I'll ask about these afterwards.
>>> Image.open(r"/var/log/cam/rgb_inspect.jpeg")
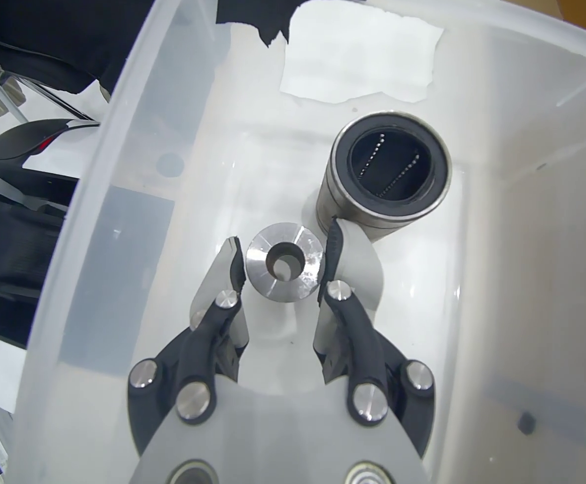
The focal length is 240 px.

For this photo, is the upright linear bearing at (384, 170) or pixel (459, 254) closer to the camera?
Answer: The upright linear bearing at (384, 170).
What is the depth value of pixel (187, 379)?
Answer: 2.4 inches.
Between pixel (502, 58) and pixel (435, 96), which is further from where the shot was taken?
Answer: Pixel (435, 96).
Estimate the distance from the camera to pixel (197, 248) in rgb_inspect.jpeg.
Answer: 6.4 inches.
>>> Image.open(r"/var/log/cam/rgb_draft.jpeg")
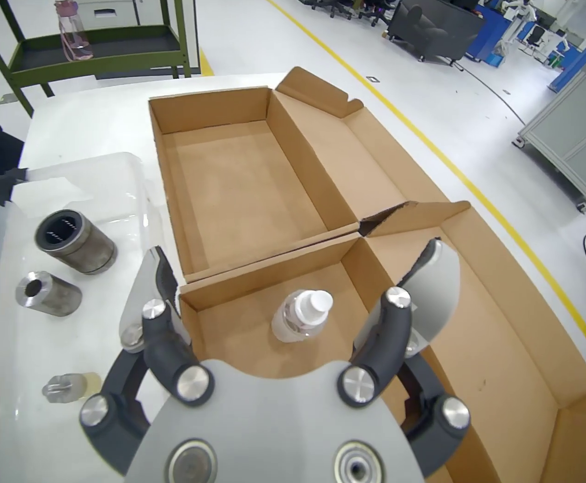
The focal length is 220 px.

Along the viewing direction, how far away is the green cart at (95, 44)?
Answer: 31.9 inches.
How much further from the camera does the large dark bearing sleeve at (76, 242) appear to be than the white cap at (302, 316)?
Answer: 1.7 inches.
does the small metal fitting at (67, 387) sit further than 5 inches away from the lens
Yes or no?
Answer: Yes.
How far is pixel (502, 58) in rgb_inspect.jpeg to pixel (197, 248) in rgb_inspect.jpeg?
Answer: 7.6 inches.
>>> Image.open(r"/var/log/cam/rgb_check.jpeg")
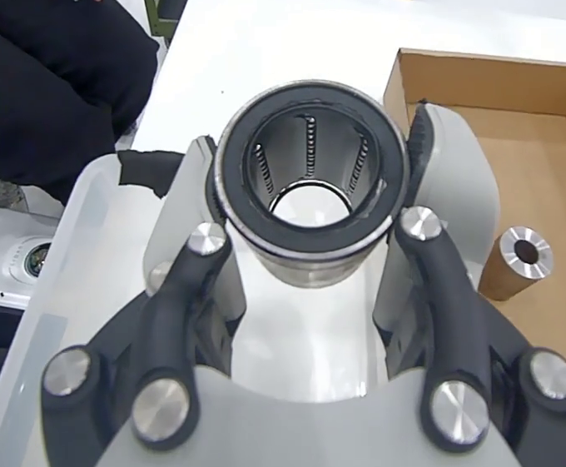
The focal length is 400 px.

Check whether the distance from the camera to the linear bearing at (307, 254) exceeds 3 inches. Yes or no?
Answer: Yes.
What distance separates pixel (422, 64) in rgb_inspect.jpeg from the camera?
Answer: 4.1 inches.
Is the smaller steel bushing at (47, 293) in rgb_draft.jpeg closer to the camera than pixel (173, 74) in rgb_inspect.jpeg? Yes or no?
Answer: No.
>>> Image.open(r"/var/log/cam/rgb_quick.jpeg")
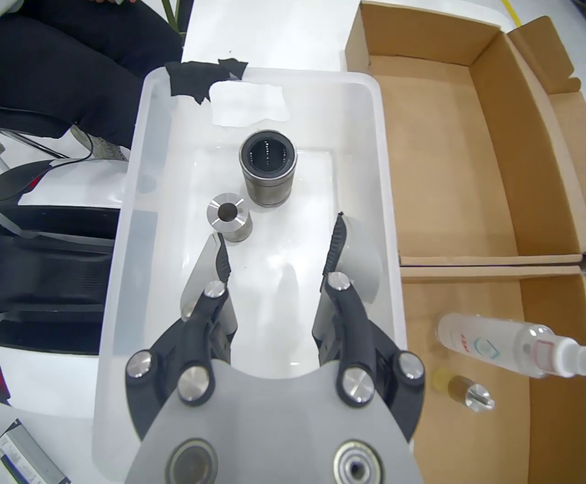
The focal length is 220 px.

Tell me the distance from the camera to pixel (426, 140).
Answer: 10.9 inches.
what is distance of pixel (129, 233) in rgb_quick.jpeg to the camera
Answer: 5.8 inches.
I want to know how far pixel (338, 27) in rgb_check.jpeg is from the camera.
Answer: 17.1 inches.
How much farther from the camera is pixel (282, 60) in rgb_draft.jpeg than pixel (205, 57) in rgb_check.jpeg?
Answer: 54.7 inches.
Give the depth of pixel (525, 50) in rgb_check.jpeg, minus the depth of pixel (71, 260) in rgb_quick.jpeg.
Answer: -3.1 inches.
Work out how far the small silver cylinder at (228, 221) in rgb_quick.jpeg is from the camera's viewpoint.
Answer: 7.8 inches.
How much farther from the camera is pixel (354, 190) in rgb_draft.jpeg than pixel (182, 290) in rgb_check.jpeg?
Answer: 8.9 inches.
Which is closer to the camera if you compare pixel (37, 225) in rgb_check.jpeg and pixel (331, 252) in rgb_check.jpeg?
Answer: Pixel (331, 252) in rgb_check.jpeg.
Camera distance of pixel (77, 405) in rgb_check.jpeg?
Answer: 2.9 inches.
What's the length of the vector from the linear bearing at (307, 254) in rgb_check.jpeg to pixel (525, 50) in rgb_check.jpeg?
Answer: 19.3 inches.
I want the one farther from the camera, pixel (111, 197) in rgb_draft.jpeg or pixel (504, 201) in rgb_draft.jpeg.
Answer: Pixel (504, 201) in rgb_draft.jpeg.
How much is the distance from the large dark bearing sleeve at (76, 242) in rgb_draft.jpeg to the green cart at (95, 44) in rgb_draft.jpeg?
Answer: 48.6 inches.
